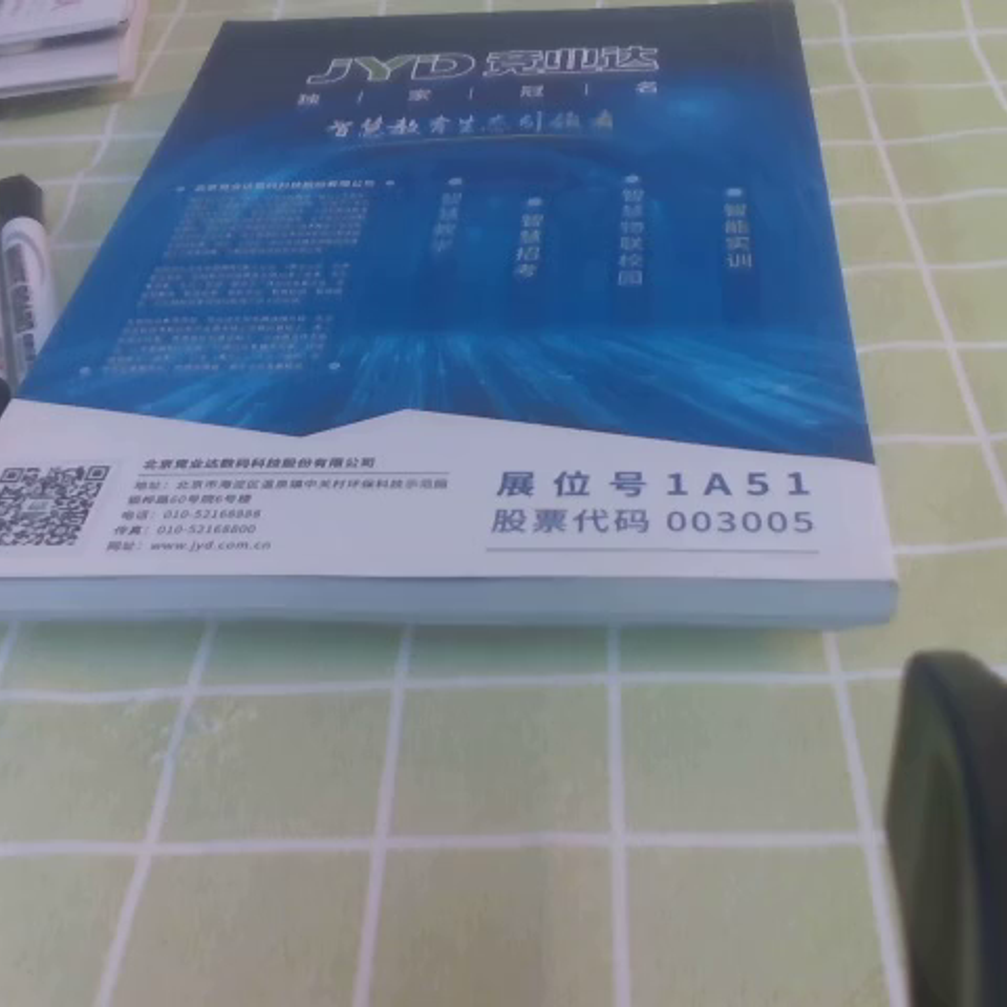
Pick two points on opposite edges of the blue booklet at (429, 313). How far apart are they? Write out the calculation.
Actual size ≈ 21.0 cm
Opposite edges: (66, 313), (846, 313)
Apparent size = 846 - 66 = 780 px
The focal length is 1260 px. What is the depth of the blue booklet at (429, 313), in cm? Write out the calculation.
Distance from the camera = focal length × actual size / apparent size = 1260 × 21.0 / 780 = 33.9 cm
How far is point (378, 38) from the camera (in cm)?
46.8
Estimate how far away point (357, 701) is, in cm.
28.2
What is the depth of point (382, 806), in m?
0.26
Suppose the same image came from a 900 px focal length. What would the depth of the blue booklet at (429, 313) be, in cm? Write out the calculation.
Distance from the camera = focal length × actual size / apparent size = 900 × 21.0 / 780 = 24.2 cm
